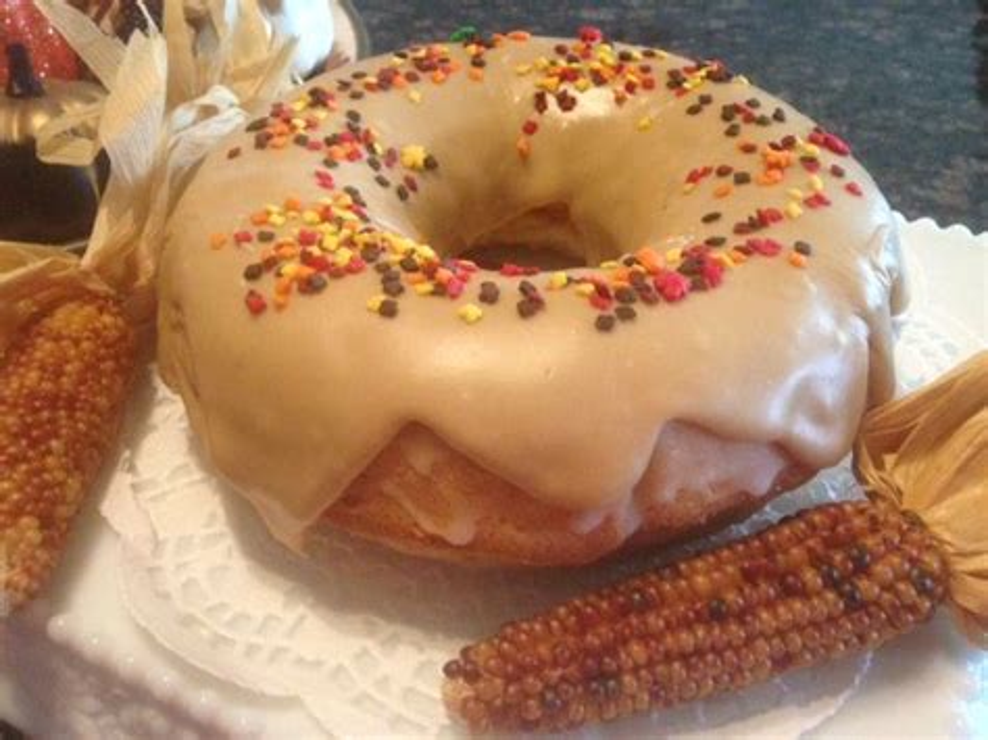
### I need the actual distance from the point at (x=855, y=522) to the dried indian corn cob at pixel (x=707, y=624), not the on-screen one. Use a full sentence.
The direct distance between the point at (x=855, y=522) and the dried indian corn cob at pixel (x=707, y=624) works out to 6.0 cm.

### What distance is the giant glazed donut at pixel (x=528, y=299) from the camera at? Use a full sentence.
The range from the camera to the giant glazed donut at pixel (x=528, y=299) is 61.5 cm.

### Give the depth of the dried indian corn cob at pixel (x=707, y=624) relative to the camera. Use a full sentence.
The camera is separated from the dried indian corn cob at pixel (x=707, y=624) by 59.3 cm.

